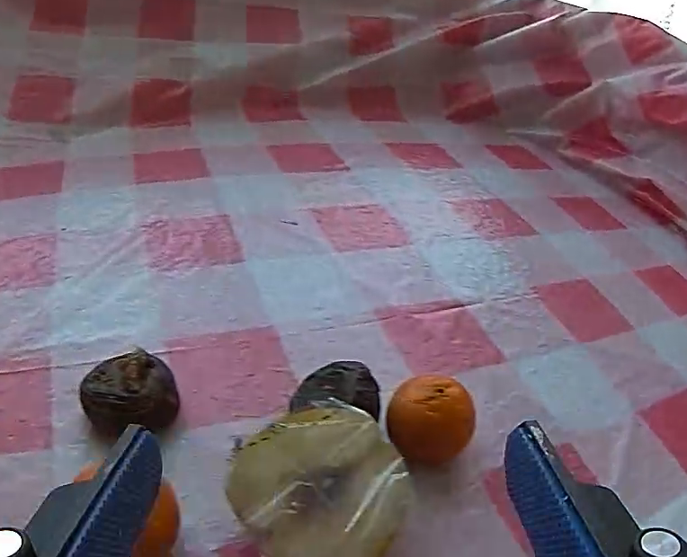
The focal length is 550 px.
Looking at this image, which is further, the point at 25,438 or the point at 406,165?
the point at 406,165

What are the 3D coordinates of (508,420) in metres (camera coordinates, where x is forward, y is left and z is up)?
(0.250, -0.079, -0.067)

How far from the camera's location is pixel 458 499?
212 millimetres

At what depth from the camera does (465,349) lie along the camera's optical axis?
0.29 meters

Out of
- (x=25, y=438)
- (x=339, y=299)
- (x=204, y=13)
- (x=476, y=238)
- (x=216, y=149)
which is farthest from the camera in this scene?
(x=204, y=13)

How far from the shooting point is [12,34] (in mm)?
417

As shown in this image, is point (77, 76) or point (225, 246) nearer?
point (225, 246)

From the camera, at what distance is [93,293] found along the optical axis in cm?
27.6

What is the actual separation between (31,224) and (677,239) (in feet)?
1.76

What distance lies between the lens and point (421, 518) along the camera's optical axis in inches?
7.97

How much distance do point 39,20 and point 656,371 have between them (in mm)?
589

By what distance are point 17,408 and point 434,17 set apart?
1.952 feet

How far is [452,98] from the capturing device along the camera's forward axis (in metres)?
0.59

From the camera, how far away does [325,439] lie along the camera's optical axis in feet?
0.61

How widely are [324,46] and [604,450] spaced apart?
0.48 meters

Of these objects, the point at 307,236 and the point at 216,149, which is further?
the point at 216,149

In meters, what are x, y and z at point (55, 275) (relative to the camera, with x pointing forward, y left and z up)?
(0.282, 0.162, 0.003)

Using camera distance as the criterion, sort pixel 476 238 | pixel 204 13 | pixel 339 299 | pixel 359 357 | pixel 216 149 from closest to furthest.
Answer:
pixel 359 357
pixel 339 299
pixel 476 238
pixel 216 149
pixel 204 13

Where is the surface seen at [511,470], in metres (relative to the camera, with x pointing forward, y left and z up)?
(0.111, -0.036, -0.041)

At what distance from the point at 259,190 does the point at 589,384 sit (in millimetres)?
255

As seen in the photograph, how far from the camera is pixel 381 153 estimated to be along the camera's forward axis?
480mm

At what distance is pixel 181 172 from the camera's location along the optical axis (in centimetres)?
40.0

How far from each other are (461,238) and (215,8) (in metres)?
0.36
